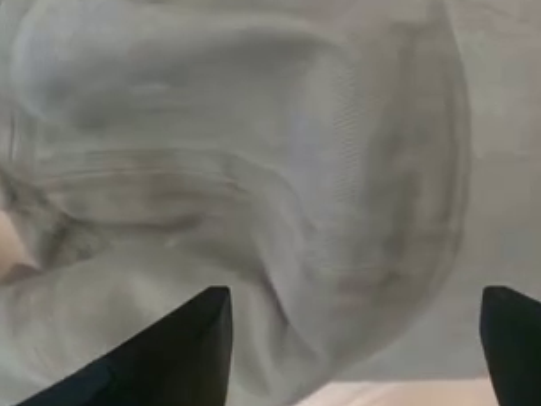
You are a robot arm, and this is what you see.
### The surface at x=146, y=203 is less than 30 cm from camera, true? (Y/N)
Y

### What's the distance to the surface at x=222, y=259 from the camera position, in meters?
0.134 m

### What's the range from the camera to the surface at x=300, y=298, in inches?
4.6 in

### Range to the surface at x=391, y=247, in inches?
4.5 in

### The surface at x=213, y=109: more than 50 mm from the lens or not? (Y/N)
Y

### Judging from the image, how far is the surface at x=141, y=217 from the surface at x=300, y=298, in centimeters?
6.3 cm

